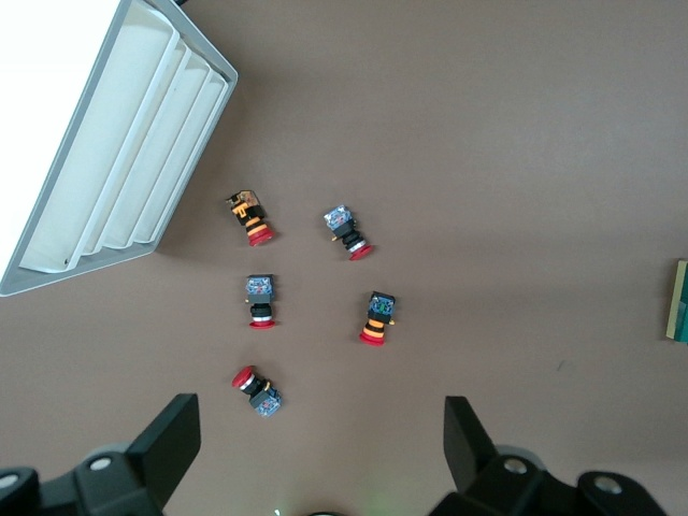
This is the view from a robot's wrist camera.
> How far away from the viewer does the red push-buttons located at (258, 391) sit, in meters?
0.634 m from the camera.
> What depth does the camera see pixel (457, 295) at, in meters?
About 0.631 m.
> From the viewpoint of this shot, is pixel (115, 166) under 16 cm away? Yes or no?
no
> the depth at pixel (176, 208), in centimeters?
60.8 cm, roughly.
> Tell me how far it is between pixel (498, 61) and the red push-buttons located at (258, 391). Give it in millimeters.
It's about 592 mm.
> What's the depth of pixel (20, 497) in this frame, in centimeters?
Roughly 9.6 cm from the viewpoint.
